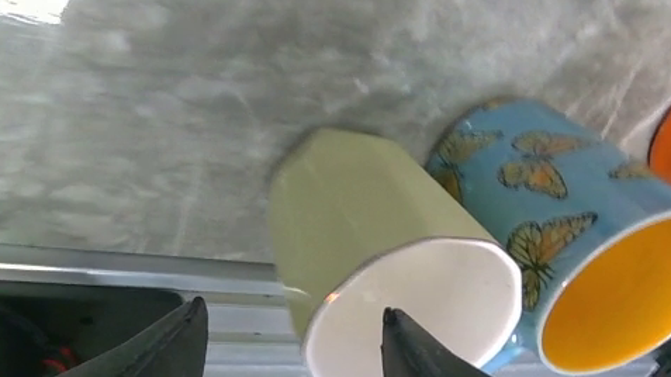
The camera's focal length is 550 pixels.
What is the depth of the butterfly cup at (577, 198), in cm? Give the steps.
Actual size ≈ 12.1 cm
Endpoints: (552, 110), (625, 362)
Apparent size = √((625 - 552)² + (362 - 110)²) = 262 px
Depth = focal length × actual size / apparent size = 550 × 12.1 / 262 = 25.4 cm
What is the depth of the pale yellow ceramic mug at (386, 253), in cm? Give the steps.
Actual size ≈ 7.0 cm
Endpoints: (287, 293), (472, 219)
Apparent size = √((472 - 287)² + (293 - 219)²) = 199 px
Depth = focal length × actual size / apparent size = 550 × 7.0 / 199 = 19.3 cm
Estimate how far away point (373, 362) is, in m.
0.209
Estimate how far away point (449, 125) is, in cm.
28.2
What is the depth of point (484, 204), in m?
0.242
